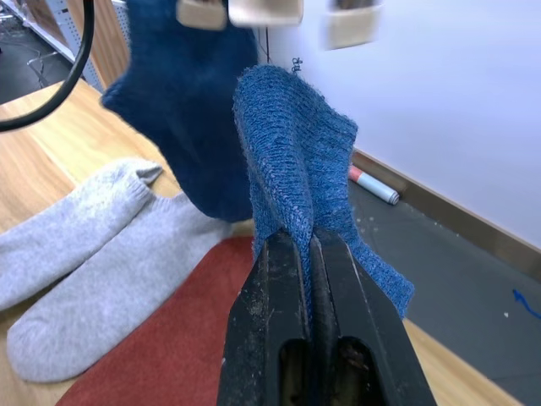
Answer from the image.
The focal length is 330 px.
Out of the spot at [504, 239] and the spot at [319, 235], which one is the farther away? -> the spot at [504, 239]
Camera-to-spot at [42, 267] range? In cm, please. -> 26.6 centimeters
Pick the farther one: the spot at [401, 299] or the spot at [95, 291]. -> the spot at [95, 291]
How far does the spot at [136, 320] lie from the point of view of this shot? In cm, please. -> 24.8 centimeters
What's the length of the vector from the spot at [136, 320] to the spot at [504, 239]? In cm, please. -> 109.3 centimeters
How far away from the viewer does the spot at [174, 289] sit? In cm, please. -> 26.4 centimeters
